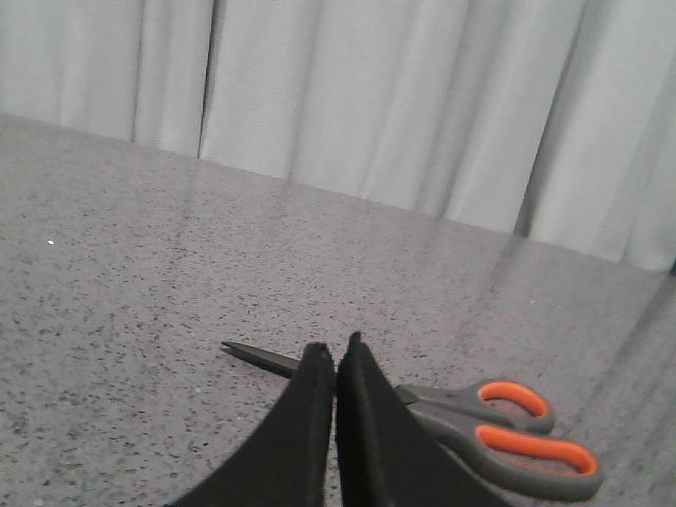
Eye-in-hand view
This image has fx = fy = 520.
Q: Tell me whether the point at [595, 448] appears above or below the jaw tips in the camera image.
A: below
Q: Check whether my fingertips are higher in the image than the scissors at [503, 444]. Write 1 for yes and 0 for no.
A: 1
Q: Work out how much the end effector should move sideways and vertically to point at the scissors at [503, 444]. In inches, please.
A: 3.3 right and 4.6 down
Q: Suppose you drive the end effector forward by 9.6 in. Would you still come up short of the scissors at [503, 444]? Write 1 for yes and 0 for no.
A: 0
